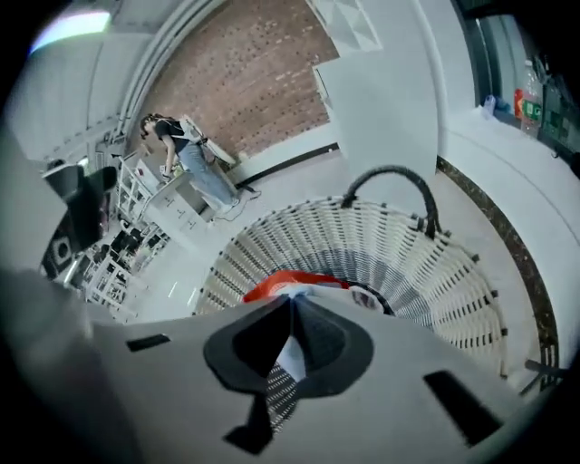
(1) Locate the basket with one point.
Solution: (408, 258)
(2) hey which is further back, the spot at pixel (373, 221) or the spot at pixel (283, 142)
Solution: The spot at pixel (283, 142)
